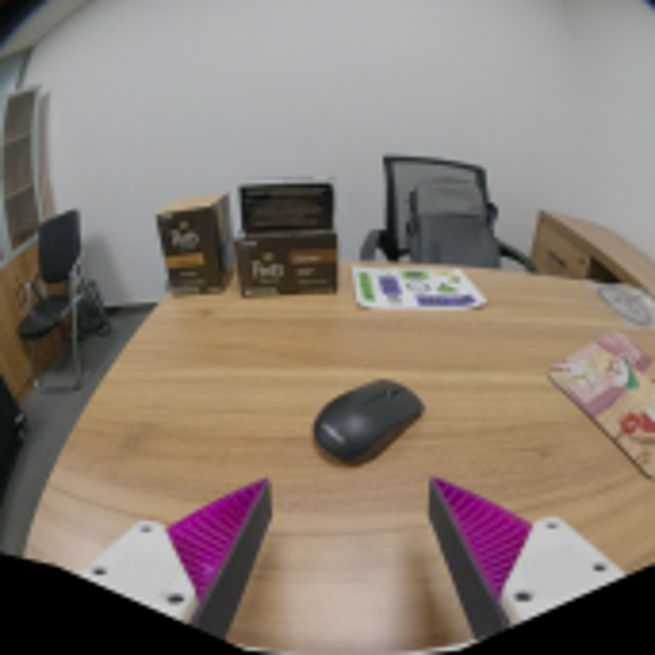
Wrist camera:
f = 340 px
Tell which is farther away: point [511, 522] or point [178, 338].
point [178, 338]

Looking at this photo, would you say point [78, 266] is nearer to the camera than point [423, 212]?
no

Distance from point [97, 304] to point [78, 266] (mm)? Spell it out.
three hundred forty-eight millimetres

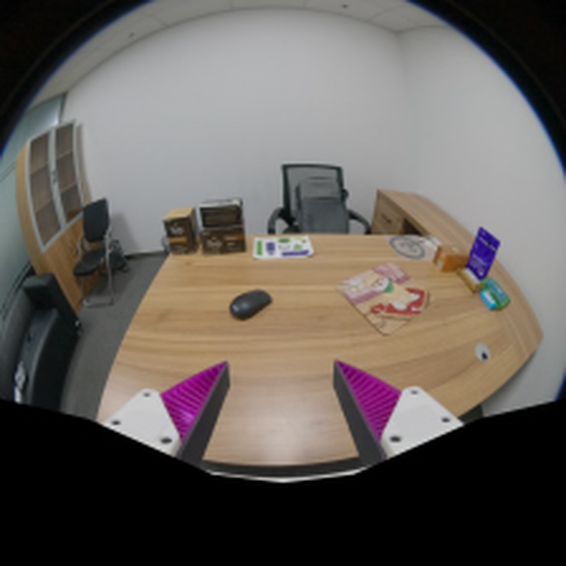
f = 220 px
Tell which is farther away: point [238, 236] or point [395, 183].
point [395, 183]

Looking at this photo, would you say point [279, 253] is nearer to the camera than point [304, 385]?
no

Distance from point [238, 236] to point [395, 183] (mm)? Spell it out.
one thousand seven hundred twenty-seven millimetres

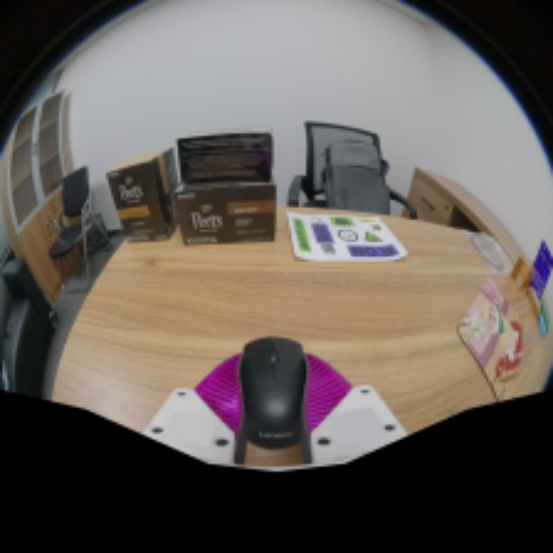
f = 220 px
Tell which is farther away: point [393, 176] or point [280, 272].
point [393, 176]

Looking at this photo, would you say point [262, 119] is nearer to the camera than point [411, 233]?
no

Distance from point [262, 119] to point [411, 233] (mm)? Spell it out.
one thousand two hundred thirty-three millimetres

